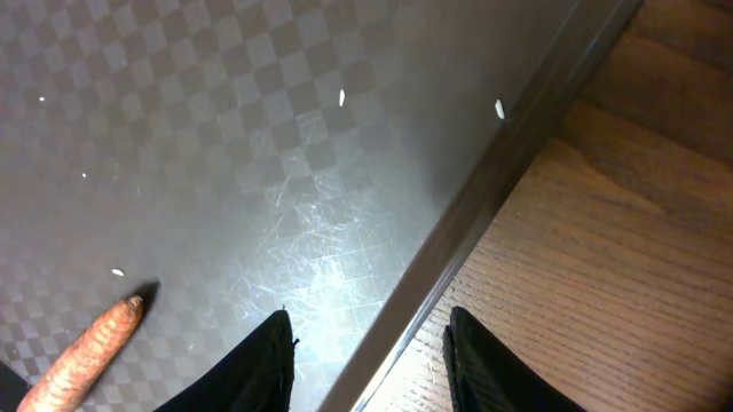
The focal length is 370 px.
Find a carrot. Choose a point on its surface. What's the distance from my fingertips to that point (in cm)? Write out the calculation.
Where the fingertips would meet: at (362, 340), depth: about 9.5 cm
Carrot: at (77, 367), depth: about 20.3 cm
Forward = object depth - fingertip depth = 20.3 - 9.5 = 10.8 cm
Right of the fingertips: about -15.8 cm
Down from the fingertips: about 5.6 cm
Total distance = sqrt(forward^2 + right^2 + down^2) = sqrt(10.8^2 + (-15.8)^2 + 5.6^2) = 19.9 cm
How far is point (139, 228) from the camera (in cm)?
19.5
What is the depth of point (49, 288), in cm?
22.3
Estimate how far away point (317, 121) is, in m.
0.157
